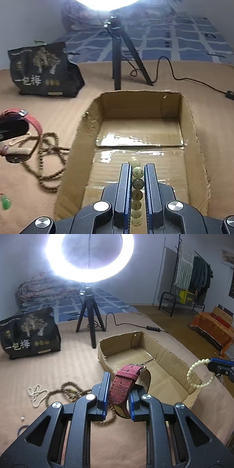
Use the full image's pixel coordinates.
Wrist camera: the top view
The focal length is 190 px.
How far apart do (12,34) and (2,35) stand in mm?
68

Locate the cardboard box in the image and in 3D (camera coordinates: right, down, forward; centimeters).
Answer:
[191,131], at (11.4, 2.2, 27.8)

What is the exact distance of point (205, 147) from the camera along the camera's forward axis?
1.014 feet

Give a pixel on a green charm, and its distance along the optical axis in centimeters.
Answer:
(6,204), 26.8 centimeters

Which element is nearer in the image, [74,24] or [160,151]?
[160,151]

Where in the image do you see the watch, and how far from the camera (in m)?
(30, 120), 0.187 m

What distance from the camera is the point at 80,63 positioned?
2.208 feet

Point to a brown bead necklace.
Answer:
[46,159]

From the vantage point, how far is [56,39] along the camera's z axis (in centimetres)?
113.2

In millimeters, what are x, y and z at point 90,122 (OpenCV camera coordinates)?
(-47, 10, 335)

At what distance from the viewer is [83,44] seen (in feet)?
2.92

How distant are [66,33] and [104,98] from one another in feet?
3.42

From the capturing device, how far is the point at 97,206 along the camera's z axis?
0.08 metres

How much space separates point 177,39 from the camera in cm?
82.4

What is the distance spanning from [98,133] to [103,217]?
288 millimetres

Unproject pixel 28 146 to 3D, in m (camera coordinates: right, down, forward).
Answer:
(-0.188, 0.062, 0.372)

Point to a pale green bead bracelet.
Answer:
[136, 186]

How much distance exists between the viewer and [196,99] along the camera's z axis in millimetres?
422

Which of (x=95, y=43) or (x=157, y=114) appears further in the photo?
(x=95, y=43)

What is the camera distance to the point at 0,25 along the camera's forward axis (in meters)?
0.68

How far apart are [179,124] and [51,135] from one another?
10.36 inches
